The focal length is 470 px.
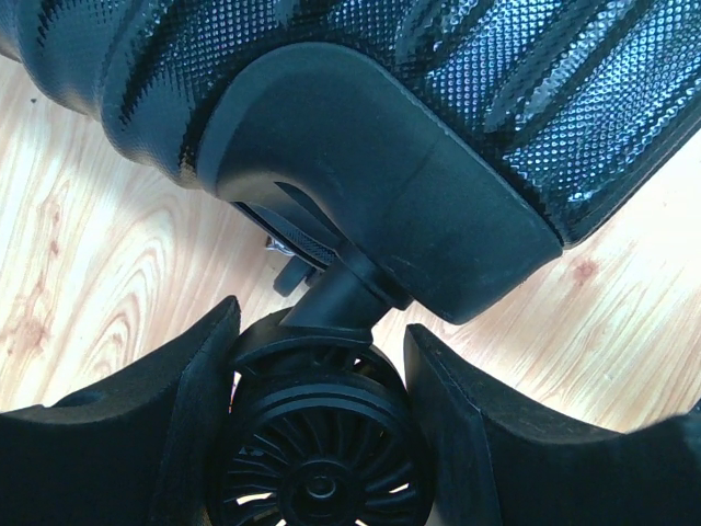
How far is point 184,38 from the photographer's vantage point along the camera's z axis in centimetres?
9.9

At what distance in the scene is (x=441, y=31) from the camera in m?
0.09

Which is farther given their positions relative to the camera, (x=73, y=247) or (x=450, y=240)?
(x=73, y=247)

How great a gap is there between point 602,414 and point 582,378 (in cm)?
3.1

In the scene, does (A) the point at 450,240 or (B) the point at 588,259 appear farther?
(B) the point at 588,259

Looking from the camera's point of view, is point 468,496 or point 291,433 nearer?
point 468,496

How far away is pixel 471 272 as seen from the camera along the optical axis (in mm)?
105

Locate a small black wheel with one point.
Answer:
(318, 449)

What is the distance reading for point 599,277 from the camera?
1.014 feet

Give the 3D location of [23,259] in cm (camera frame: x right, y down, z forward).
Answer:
(-23.4, -0.3, 32.8)

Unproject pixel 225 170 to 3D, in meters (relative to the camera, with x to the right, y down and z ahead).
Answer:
(-0.030, -0.022, 0.111)

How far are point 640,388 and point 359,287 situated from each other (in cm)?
29.0

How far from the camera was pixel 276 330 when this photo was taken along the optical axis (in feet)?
0.40

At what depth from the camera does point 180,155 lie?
0.361 feet

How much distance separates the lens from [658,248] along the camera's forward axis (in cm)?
30.3

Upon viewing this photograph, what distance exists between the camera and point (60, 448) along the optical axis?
0.04 metres
